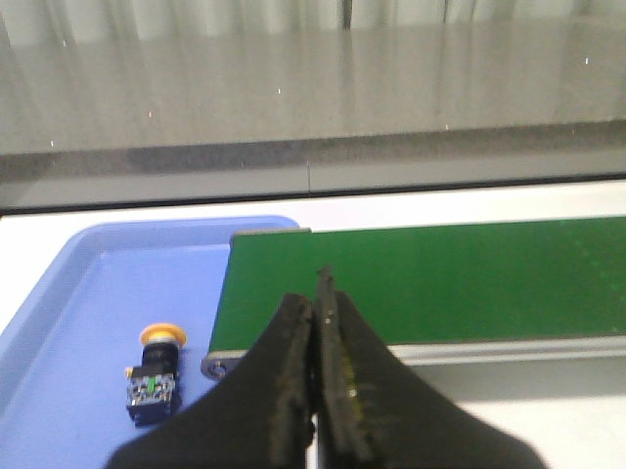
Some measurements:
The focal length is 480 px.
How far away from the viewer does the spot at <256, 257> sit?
0.444 meters.
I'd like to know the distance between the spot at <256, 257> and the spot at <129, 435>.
0.173 meters.
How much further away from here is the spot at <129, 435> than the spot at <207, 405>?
0.301 meters.
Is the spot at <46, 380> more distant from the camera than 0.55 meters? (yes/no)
No.
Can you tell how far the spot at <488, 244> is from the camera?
0.439 meters.
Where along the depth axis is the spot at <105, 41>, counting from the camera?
1.110 meters.
